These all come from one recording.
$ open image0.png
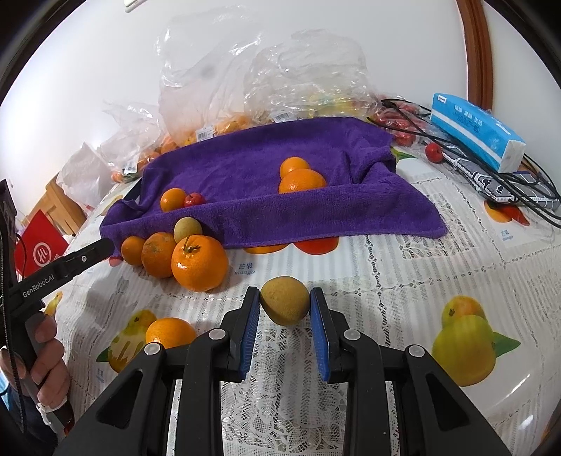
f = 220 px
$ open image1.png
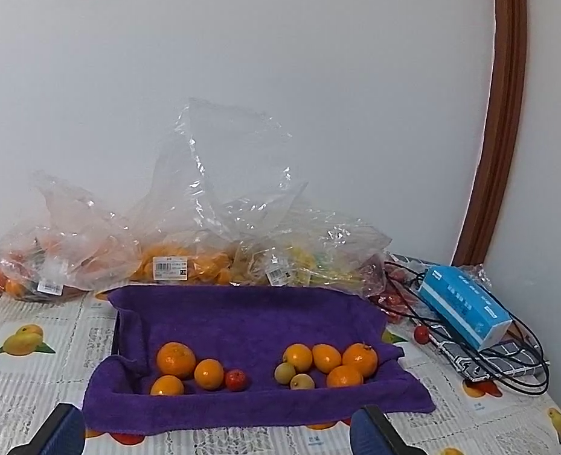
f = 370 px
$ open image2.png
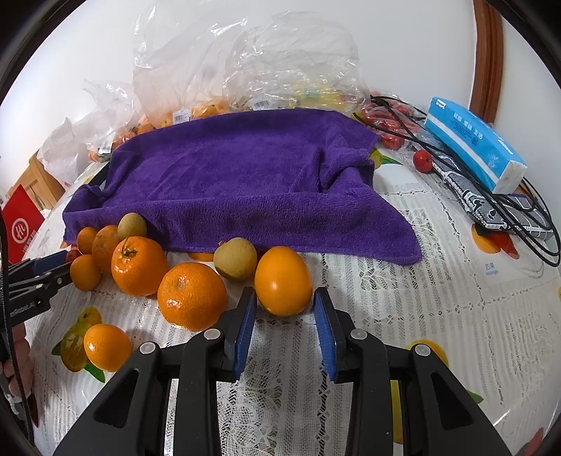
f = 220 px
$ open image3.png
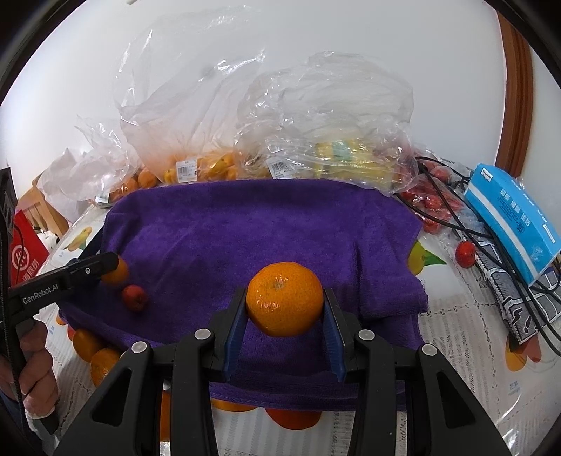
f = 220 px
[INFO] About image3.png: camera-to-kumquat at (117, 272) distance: 16cm
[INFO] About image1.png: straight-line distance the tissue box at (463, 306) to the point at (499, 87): 50cm
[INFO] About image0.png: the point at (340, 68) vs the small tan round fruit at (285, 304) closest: The small tan round fruit at (285, 304)
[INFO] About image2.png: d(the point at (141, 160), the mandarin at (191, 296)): 30cm
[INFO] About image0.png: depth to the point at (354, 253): 16cm
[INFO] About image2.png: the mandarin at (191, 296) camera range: 10cm
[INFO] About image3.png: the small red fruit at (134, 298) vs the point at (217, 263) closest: The small red fruit at (134, 298)
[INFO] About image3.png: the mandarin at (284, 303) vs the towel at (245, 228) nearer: The mandarin
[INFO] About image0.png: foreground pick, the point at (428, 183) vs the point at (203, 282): The point at (203, 282)
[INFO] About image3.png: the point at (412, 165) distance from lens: 17cm
